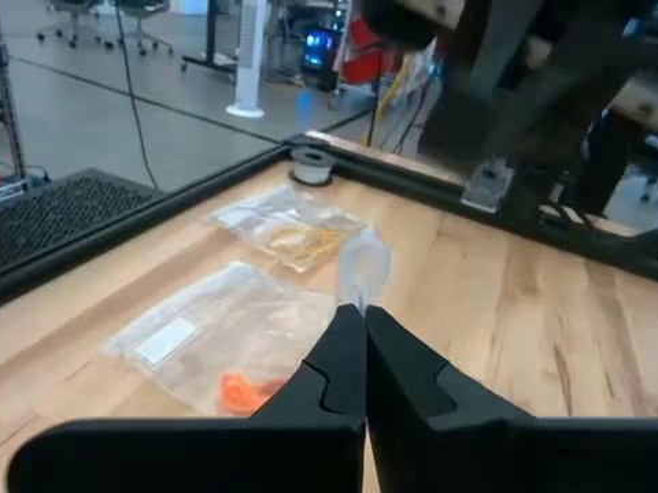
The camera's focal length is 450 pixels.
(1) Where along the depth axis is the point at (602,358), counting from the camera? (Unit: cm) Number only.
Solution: 42.2
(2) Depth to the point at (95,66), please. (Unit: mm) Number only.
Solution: 4110
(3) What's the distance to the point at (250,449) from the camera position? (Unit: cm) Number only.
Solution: 3.5
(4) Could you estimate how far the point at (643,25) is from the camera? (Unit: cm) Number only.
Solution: 17.3
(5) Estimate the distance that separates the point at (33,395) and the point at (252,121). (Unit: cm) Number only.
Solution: 341.8
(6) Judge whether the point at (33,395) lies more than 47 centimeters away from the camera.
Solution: nope
